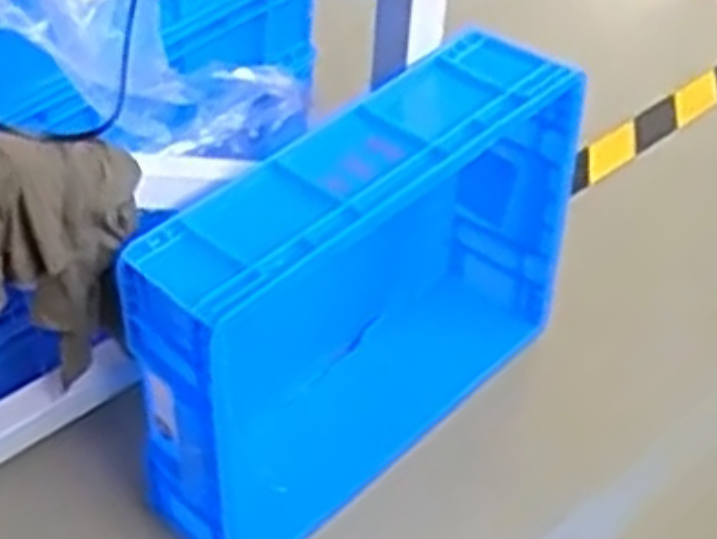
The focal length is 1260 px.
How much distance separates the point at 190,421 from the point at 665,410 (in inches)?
18.40

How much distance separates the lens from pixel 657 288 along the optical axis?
1.264 meters

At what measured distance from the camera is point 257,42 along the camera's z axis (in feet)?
3.444

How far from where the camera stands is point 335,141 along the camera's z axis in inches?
37.10

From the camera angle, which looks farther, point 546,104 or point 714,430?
point 714,430

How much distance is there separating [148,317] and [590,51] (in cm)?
101.2

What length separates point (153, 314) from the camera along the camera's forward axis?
86.5 centimetres

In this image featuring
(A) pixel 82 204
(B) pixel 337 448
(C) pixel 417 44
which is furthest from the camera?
(B) pixel 337 448

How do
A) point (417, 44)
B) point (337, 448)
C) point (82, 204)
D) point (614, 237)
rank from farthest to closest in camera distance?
point (614, 237) → point (337, 448) → point (417, 44) → point (82, 204)

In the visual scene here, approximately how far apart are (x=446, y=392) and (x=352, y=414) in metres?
0.090

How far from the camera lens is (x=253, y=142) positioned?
1083mm

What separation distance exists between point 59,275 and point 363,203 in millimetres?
211

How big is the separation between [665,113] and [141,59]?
79.7 cm

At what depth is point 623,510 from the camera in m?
1.050

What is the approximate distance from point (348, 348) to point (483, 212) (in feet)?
0.563

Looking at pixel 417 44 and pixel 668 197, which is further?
pixel 668 197

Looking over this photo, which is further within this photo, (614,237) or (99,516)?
(614,237)

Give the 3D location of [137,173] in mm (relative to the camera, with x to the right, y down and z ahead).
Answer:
(-151, -65, 852)

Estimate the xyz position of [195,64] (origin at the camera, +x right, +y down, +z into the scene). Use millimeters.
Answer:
(-130, -164, 999)

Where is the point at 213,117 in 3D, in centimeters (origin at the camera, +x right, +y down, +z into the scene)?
(-12.0, -12.6, 103.7)

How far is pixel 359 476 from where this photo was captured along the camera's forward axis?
1.078m

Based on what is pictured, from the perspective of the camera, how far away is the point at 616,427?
1.124 metres

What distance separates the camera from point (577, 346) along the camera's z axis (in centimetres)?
118.6
